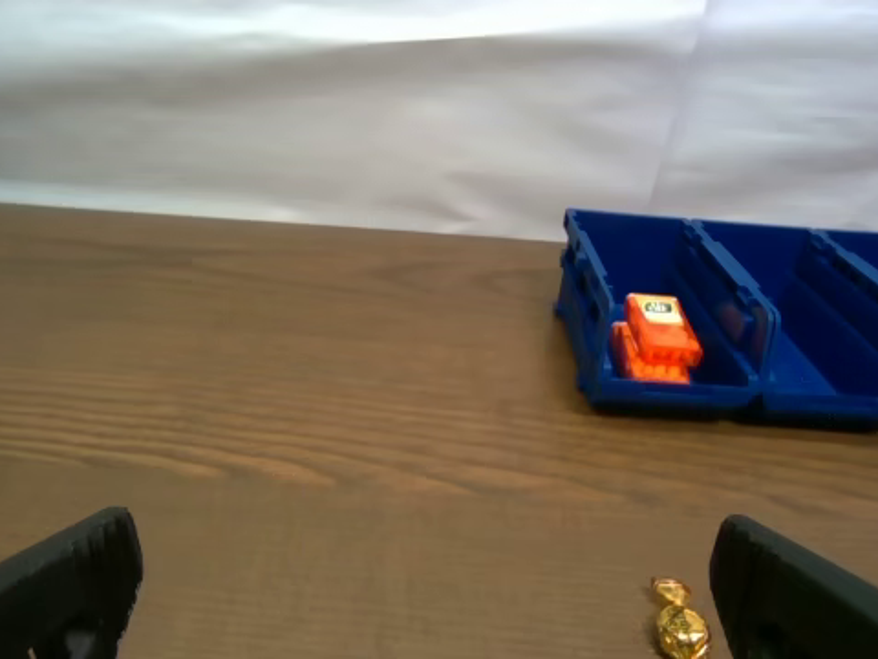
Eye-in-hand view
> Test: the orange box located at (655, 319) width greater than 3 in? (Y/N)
N
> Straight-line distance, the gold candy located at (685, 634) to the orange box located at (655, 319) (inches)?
8.3
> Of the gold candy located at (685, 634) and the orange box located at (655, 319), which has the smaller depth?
gold candy
